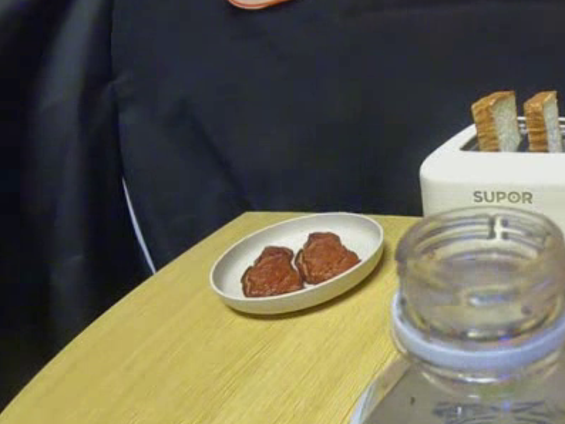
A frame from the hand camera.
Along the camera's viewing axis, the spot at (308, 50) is 66.6 centimeters out.
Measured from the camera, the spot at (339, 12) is 60.9 centimeters away.
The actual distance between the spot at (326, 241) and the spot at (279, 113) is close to 30.2 centimeters.
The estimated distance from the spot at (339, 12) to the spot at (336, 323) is 47.9 centimeters.
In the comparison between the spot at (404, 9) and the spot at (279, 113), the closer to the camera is the spot at (404, 9).
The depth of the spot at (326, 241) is 54.8 centimeters.
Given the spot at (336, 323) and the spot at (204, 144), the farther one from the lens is the spot at (204, 144).
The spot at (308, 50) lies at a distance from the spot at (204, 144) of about 32.0 centimeters.
